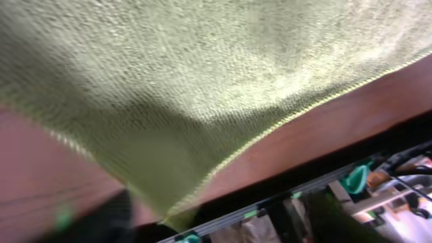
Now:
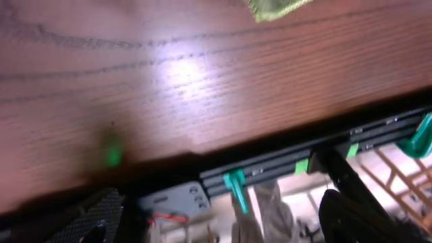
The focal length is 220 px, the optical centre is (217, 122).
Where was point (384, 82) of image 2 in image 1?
[321, 148]
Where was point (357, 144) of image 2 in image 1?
[299, 192]
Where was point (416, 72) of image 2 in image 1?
[349, 137]
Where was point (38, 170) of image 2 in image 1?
out of view
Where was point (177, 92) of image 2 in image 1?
hidden
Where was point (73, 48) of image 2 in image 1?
out of view
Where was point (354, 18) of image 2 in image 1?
[287, 126]
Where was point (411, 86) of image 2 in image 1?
[345, 144]
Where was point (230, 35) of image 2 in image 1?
hidden
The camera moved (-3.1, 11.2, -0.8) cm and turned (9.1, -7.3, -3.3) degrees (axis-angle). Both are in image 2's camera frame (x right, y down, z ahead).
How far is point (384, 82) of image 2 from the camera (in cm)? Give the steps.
In image 1: (321, 148)
Lens distortion: small
Corrected for the turn = (321, 148) rotated by (-9.1, 7.3, 3.3) degrees = (359, 195)
Shift in y = 195 - 82 = 113 px
Pixels from centre = 195 - 122 = 73 px
Depth = (focal length · move down - pixels from centre · move ahead) / shift = (220 · 11.2 - 73 · (-0.8)) / 113 = (2464 - (-58.4)) / 113 = 2522.4 / 113 = 22.3 cm
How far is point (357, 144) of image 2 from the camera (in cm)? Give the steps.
In image 1: (299, 192)
Lens distortion: small
Corrected for the turn = (299, 192) rotated by (-9.1, 7.3, 3.3) degrees = (334, 245)
Shift in y = 245 - 144 = 101 px
Pixels from centre = 245 - 122 = 123 px
Depth = (focal length · move down - pixels from centre · move ahead) / shift = (220 · 11.2 - 123 · (-0.8)) / 101 = (2464 - (-98.4)) / 101 = 2562.4 / 101 = 25.4 cm
